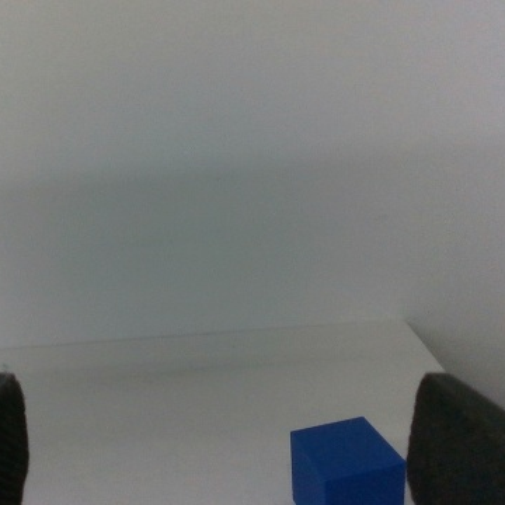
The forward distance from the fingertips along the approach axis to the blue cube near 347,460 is 18cm.
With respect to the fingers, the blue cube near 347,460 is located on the right.
